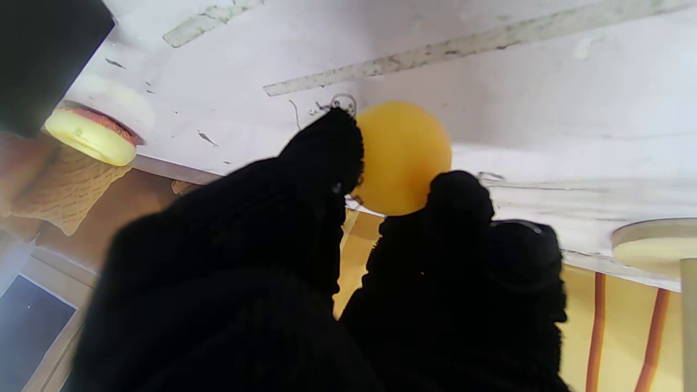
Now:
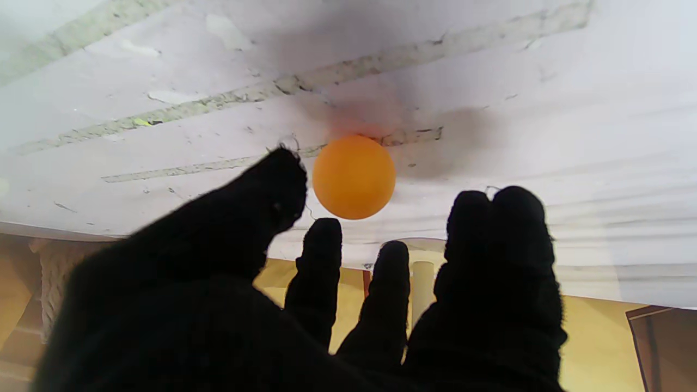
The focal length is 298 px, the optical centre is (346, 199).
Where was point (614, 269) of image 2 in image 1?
out of view
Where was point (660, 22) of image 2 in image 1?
out of view
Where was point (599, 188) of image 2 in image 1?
out of view
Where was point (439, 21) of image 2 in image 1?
out of view
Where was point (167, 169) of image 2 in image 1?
[371, 60]
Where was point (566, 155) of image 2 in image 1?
out of view
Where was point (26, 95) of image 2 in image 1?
out of view
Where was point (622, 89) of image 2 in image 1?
out of view
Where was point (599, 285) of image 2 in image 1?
out of view
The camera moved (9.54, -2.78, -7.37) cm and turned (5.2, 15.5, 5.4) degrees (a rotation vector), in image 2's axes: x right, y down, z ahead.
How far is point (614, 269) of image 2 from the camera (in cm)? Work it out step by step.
In image 1: out of view, so can't triangulate
Depth by eye ~ 29.3 cm
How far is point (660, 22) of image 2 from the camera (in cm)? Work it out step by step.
In image 1: out of view, so can't triangulate
Depth by eye ~ 8.3 cm
